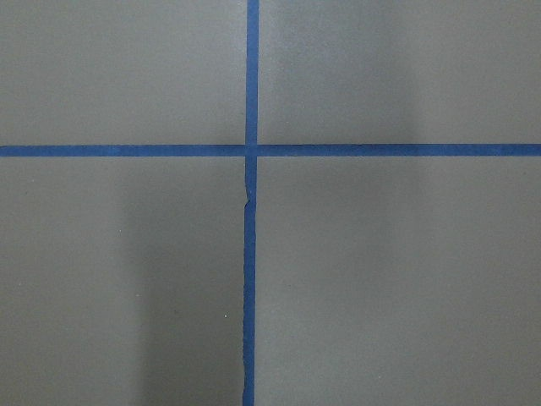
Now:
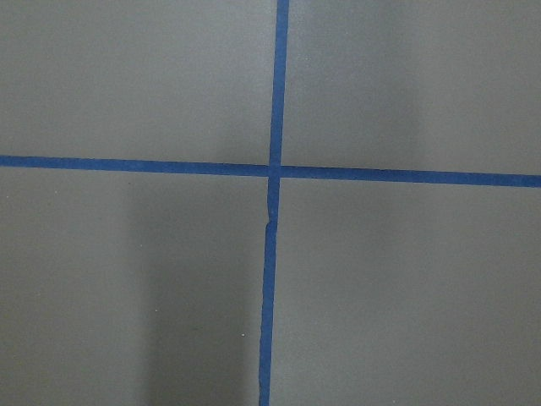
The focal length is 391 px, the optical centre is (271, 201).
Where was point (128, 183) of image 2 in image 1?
[106, 169]
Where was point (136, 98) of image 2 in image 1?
[111, 83]
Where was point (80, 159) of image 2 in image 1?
[58, 146]
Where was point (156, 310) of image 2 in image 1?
[139, 295]
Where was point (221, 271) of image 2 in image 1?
[201, 253]
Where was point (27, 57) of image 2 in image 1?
[3, 48]
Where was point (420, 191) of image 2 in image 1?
[399, 164]
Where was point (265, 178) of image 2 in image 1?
[242, 158]
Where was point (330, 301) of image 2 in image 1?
[311, 279]
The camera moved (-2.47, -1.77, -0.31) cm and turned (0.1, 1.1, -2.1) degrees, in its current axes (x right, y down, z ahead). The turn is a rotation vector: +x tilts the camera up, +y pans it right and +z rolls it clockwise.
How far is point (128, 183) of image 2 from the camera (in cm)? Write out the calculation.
Match in image 1: (106, 169)
Lens distortion: small
With the camera's turn undone = (106, 169) rotated by (-0.1, -1.1, 2.1) degrees = (98, 163)
Disparity in x = 98 - 128 = -30 px
Pixels from centre = 98 - 271 = -173 px
Depth = (focal length * move right - pixels from centre * move ahead) / disparity = (391 * (-2.47) - (-173) * (-0.31)) / (-30) = (-965.77 - 53.63) / (-30) = -1019.4 / (-30) = 34.0 cm
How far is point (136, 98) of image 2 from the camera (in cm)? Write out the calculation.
Match in image 1: (111, 83)
Lens distortion: small
With the camera's turn undone = (111, 83) rotated by (-0.1, -1.1, 2.1) degrees = (107, 77)
Disparity in x = 107 - 136 = -29 px
Pixels from centre = 107 - 271 = -164 px
Depth = (focal length * move right - pixels from centre * move ahead) / disparity = (391 * (-2.47) - (-164) * (-0.31)) / (-29) = (-965.77 - 50.84) / (-29) = -1016.61 / (-29) = 35.1 cm
